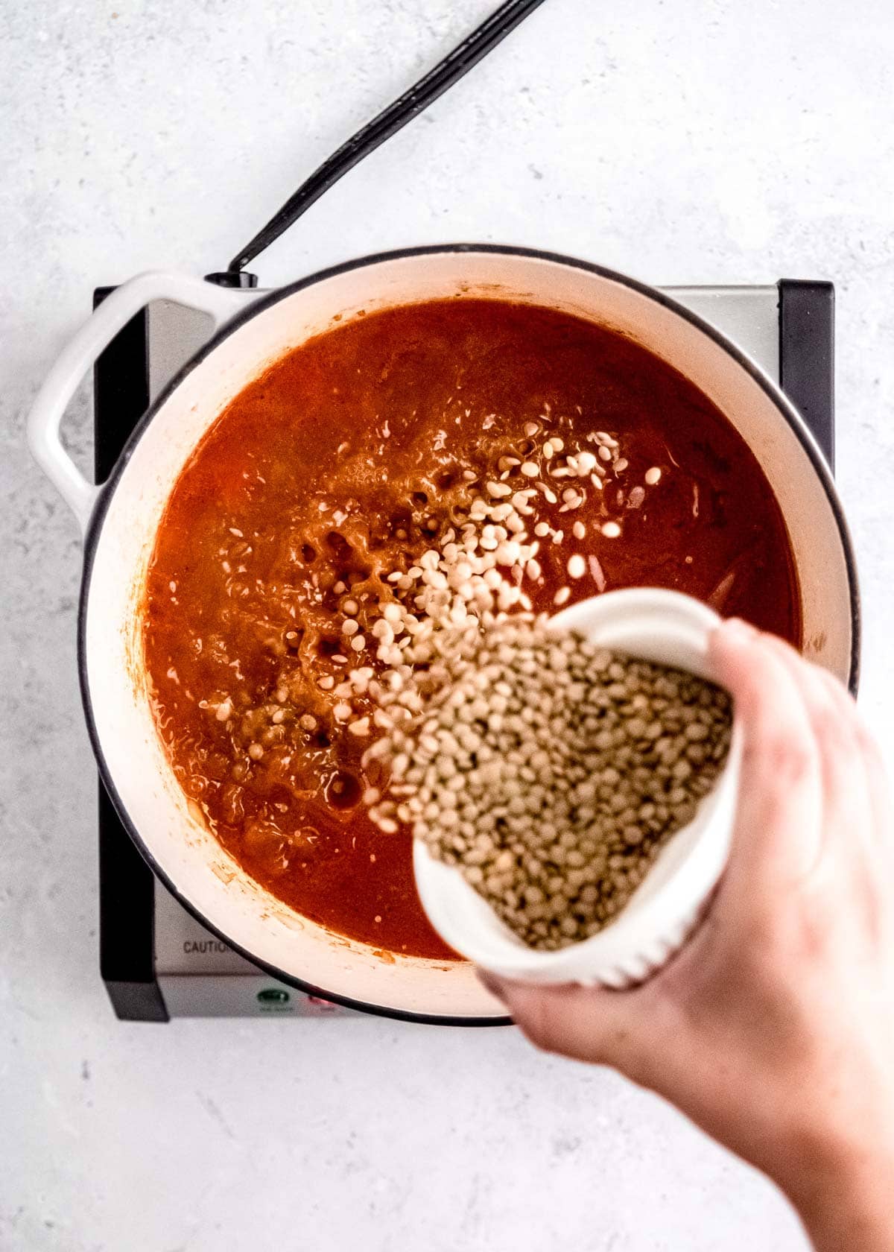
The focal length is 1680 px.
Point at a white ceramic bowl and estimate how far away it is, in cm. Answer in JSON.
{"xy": [669, 873], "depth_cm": 46.7}
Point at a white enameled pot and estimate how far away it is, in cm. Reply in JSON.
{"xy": [167, 457], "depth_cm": 61.1}
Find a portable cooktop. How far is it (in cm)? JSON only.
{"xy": [129, 890], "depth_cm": 63.2}
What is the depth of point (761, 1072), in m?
0.469
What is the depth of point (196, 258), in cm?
68.3
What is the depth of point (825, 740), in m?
0.470
